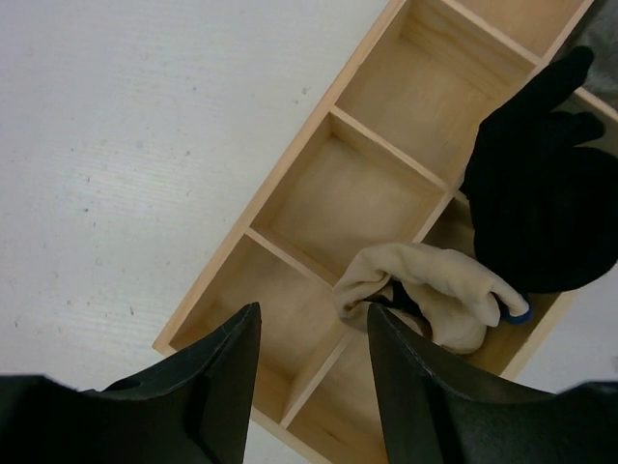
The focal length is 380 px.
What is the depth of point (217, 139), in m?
0.24
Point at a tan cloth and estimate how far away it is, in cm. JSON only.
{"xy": [451, 287], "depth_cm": 15.0}
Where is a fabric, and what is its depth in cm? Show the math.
Location: (542, 192)
Edge pixels: (522, 89), (563, 290)
Size in the image = sqrt((563 - 522)^2 + (290 - 89)^2) = 205 px
Real size ≈ 8.2 cm
Distance from the camera = focal length * real size / size in the image = 380 * 8.2 / 205 = 15.2 cm
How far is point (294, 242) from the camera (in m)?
0.24
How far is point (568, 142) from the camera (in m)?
0.14
